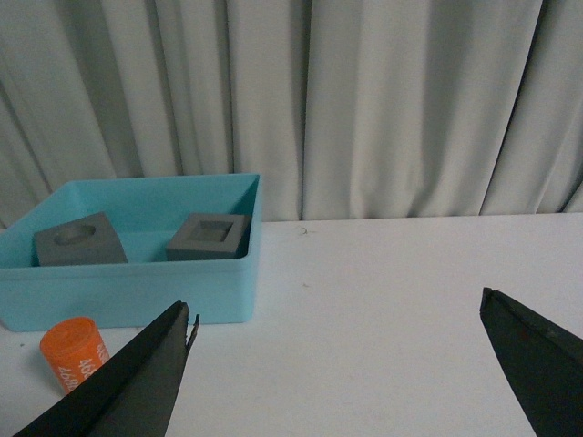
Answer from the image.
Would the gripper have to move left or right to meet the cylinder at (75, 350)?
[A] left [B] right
[A]
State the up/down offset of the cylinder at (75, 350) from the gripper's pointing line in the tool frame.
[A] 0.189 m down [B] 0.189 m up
[A]
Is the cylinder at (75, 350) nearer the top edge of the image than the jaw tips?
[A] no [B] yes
[A]
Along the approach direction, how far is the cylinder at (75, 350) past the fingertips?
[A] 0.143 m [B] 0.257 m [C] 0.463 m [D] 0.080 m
[A]
